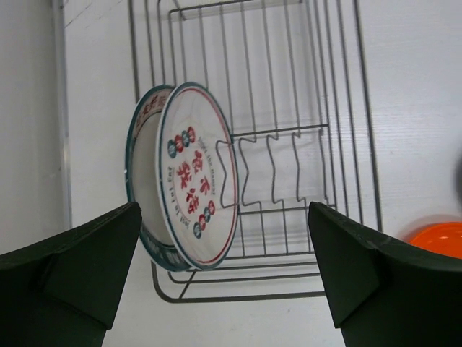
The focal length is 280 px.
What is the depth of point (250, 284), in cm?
41.2
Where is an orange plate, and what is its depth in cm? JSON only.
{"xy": [442, 238], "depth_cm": 37.8}
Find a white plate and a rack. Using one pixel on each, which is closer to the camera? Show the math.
White plate: at (198, 177), depth ≈ 32.3 cm
Rack: at (281, 63), depth ≈ 41.1 cm
Compare the depths: 32.3 < 41.1
Closer to the camera: white plate
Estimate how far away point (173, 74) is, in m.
0.425
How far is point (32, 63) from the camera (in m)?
0.438
